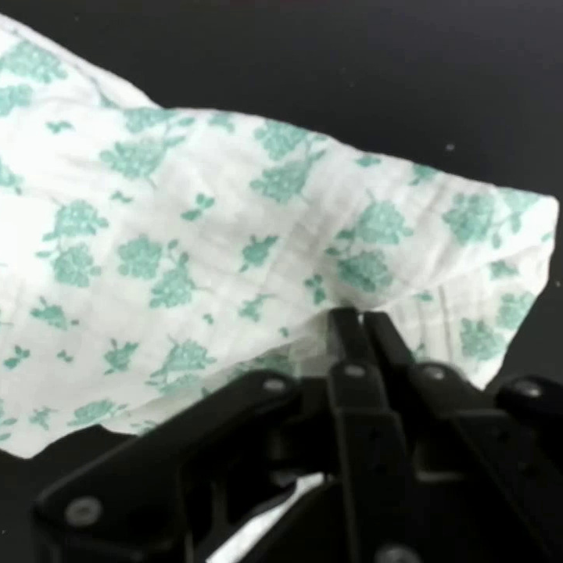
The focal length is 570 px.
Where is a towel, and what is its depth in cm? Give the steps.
Location: (68, 234)
Endpoints: (58, 440), (170, 109)
Apparent size = sqrt((170 - 58)^2 + (440 - 109)^2) = 349 px
True size: about 10.9 cm
Depth = focal length * true size / apparent size = 570 * 10.9 / 349 = 17.8 cm
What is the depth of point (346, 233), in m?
0.16
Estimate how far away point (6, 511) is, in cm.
25.1
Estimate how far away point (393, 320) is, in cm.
17.9
